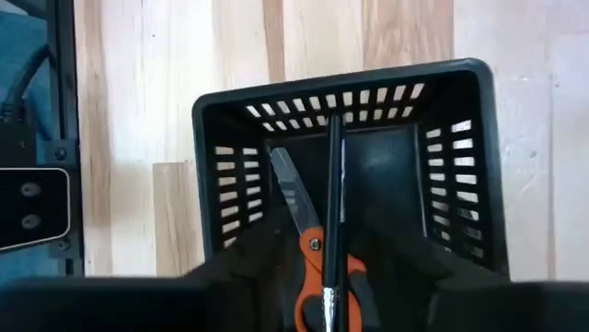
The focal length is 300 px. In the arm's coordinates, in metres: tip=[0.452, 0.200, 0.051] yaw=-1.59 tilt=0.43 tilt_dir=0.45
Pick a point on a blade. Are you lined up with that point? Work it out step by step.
Blade: pixel (293, 189)
Where the gripper would land: (323, 217)
Offset right in the image ≈ -0.021 m
Offset up in the image ≈ 0.007 m
Image right, in the arm's axes = (cos(yaw), sin(yaw)) = (cos(-1.59), sin(-1.59)) = (-0.019, -1.000)
Image up, in the arm's axes = (-sin(yaw), cos(yaw)) = (1.000, -0.019)
Move = offset right × image right + offset up × image up = -0.021 × (-0.019, -1.000) + 0.007 × (1.000, -0.019) = (0.007, 0.021) m
Goal = tip + move = (0.452, 0.200) + (0.007, 0.021) = (0.459, 0.221) m
Length of the move = √(0.007² + 0.021²) = 0.022 m
Lined up (within 0.02 m)? 0.022 ≥ 0.02, so no
